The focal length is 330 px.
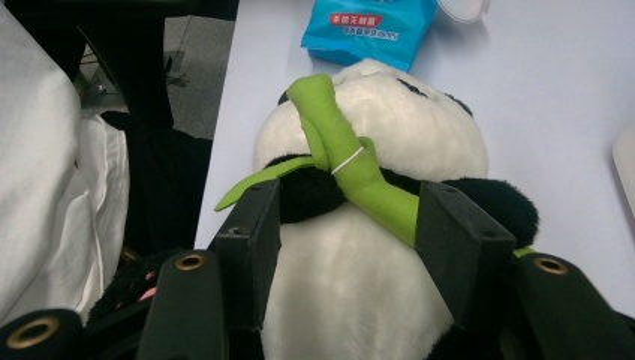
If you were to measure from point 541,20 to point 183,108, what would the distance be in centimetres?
118.7

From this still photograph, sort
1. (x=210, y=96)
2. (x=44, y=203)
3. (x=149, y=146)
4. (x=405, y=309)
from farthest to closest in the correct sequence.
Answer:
(x=210, y=96)
(x=149, y=146)
(x=44, y=203)
(x=405, y=309)

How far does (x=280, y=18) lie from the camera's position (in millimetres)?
394

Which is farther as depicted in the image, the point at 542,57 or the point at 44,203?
the point at 542,57

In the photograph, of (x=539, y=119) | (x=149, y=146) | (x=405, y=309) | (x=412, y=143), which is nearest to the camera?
(x=405, y=309)

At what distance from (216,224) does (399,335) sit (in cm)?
16.3

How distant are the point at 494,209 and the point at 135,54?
478mm

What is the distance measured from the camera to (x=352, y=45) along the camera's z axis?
31.4 cm

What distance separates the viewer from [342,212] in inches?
6.14

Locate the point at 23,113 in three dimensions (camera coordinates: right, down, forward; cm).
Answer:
(-24.7, -5.6, 27.1)

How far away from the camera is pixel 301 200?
0.509 feet

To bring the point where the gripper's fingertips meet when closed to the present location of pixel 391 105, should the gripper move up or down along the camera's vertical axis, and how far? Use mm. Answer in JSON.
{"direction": "up", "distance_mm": 48}

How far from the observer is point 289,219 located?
6.14 inches

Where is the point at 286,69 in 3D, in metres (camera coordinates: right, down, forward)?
(-0.032, -0.116, 0.344)

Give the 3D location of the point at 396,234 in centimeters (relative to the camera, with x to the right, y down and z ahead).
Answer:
(3.4, 2.4, 14.2)

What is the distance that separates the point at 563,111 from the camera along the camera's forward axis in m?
0.305

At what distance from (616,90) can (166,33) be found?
5.529ft

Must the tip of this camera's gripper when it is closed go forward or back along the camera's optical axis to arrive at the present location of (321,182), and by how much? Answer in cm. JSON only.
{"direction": "forward", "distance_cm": 4.4}

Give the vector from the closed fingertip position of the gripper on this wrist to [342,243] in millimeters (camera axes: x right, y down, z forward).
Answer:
(2, 22, 34)

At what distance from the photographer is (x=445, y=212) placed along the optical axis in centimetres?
8.4

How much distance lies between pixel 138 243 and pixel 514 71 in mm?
424

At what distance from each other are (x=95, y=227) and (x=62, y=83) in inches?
5.59

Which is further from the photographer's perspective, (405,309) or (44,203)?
(44,203)

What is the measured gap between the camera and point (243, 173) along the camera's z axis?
0.273 metres

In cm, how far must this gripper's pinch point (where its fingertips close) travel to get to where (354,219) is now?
4.3

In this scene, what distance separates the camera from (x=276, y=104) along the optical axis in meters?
0.317

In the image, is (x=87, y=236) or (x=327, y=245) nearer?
(x=327, y=245)
